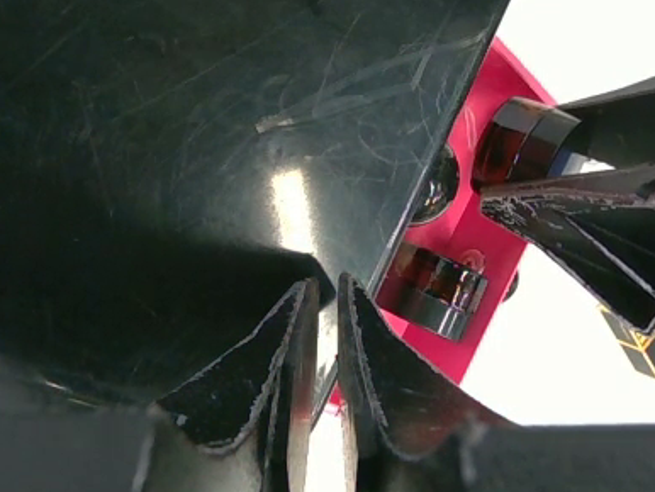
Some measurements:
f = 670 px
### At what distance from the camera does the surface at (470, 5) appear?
About 17.1 centimeters.

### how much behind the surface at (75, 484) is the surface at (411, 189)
About 14.0 centimeters.

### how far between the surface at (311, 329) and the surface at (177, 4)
About 7.5 centimeters.

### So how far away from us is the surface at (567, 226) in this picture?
About 24.6 centimeters.

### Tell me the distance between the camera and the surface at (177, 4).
About 13.8 centimeters.

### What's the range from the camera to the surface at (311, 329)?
About 14.5 centimeters.

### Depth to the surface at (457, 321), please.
About 28.6 centimeters.

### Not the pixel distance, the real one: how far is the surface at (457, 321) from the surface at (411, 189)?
About 12.6 centimeters.

